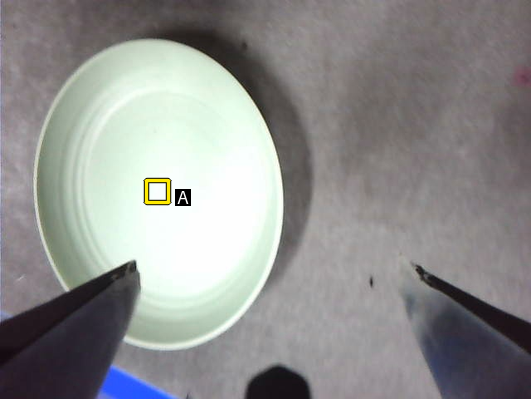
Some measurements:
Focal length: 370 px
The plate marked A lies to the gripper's left.
